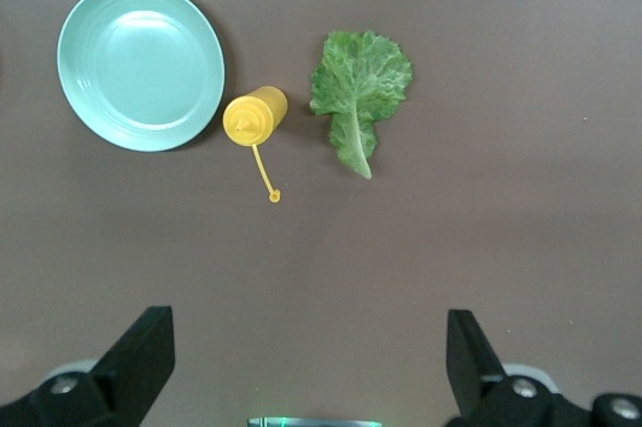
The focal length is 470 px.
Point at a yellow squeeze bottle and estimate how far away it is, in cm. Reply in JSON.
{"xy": [252, 115], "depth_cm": 42.6}
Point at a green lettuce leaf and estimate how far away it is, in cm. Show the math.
Location: (360, 81)
Edges: (333, 144), (379, 36)
Size in the image = √((379 − 333)² + (144 − 36)²) = 117 px
Real size ≈ 13.9 cm
Depth = focal length × real size / size in the image = 470 × 13.9 / 117 = 55.8 cm
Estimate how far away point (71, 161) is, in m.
0.600
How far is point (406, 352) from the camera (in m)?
0.650
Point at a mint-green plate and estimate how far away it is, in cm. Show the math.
Location: (140, 52)
Edges: (58, 66), (223, 66)
Size in the image = 223 − 58 = 165 px
Real size ≈ 19.6 cm
Depth = focal length × real size / size in the image = 470 × 19.6 / 165 = 55.8 cm
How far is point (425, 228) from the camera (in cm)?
60.8
